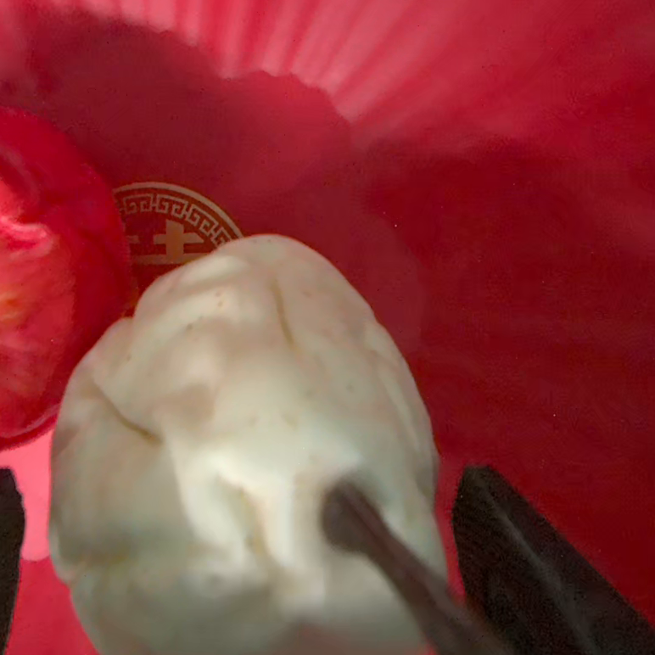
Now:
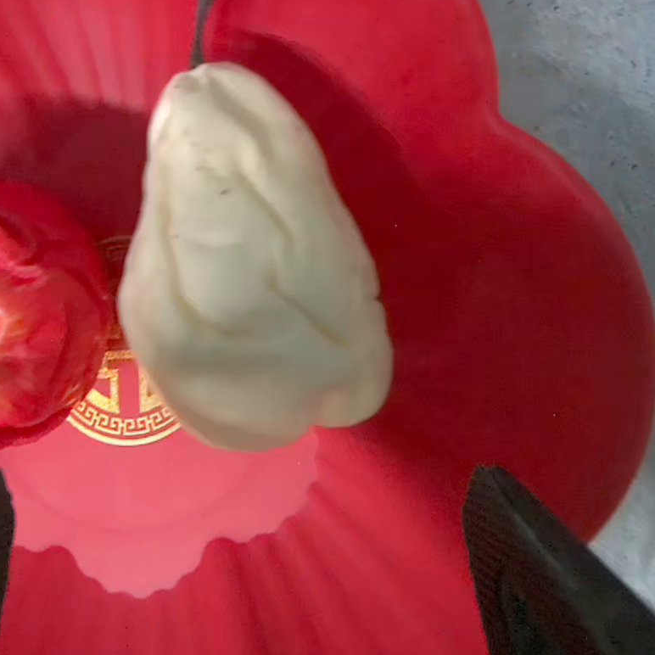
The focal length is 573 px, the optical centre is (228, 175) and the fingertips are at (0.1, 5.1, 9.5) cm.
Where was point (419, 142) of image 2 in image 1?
[558, 63]
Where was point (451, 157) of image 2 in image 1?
[602, 81]
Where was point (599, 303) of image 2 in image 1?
out of view
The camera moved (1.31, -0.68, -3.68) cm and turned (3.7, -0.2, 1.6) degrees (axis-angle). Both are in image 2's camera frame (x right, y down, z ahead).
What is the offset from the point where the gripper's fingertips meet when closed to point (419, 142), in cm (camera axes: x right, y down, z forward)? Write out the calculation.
Match in image 1: (558, 63)
Lens distortion: small
Corrected for the turn = (558, 63) rotated by (-3.7, 0.2, -1.6) degrees = (554, 92)
Shift in x = 554 - 419 = 135 px
Pixels from centre = 554 - 228 = 326 px
Depth = (focal length × move right - pixels from centre × move ahead) / shift = (573 × 1.31 - 326 × (-3.68)) / 135 = (750.63 - (-1199.68)) / 135 = 1950.31 / 135 = 14.4 cm
Right of the camera = (x - centre x) × depth / focal length = (419 - 228) × 14.4 / 573 = 4.8 cm
Down from the camera = (y - centre y) × depth / focal length = (142 - 175) × 14.4 / 573 = -0.8 cm
Offset = (right, down, depth) - fingertips = (4.8, -0.8, 14.4) - (0.1, 5.1, 9.5) = (4.7, -5.9, 4.9) cm
Is that point where the fingertips would close? no
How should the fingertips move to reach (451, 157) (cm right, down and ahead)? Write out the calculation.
Match in image 1: (602, 81)
Lens distortion: small
Corrected for the turn = (602, 81) rotated by (-3.7, 0.2, -1.6) degrees = (599, 108)
Shift in x = 599 - 451 = 148 px
Pixels from centre = 599 - 228 = 371 px
Depth = (focal length × move right - pixels from centre × move ahead) / shift = (573 × 1.31 - 371 × (-3.68)) / 148 = (750.63 - (-1365.28)) / 148 = 2115.91 / 148 = 14.3 cm
Right of the camera = (x - centre x) × depth / focal length = (451 - 228) × 14.3 / 573 = 5.6 cm
Down from the camera = (y - centre y) × depth / focal length = (157 - 175) × 14.3 / 573 = -0.4 cm
Offset = (right, down, depth) - fingertips = (5.6, -0.4, 14.3) - (0.1, 5.1, 9.5) = (5.5, -5.5, 4.8) cm
Is that point where the fingertips would close? no
